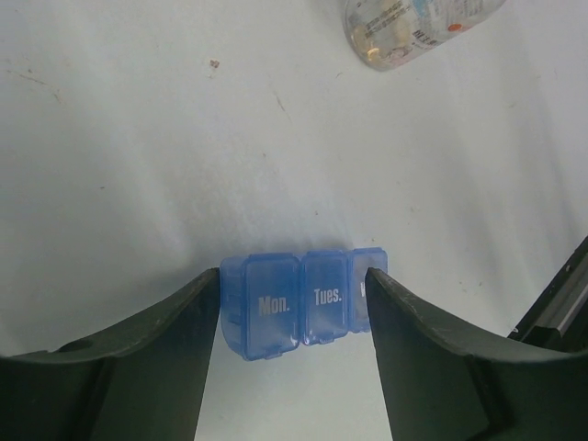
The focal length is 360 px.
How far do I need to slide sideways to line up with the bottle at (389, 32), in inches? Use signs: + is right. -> +2.0
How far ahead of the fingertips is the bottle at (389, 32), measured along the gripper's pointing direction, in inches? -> 4.6
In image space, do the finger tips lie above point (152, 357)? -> yes
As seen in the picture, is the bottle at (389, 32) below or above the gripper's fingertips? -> above
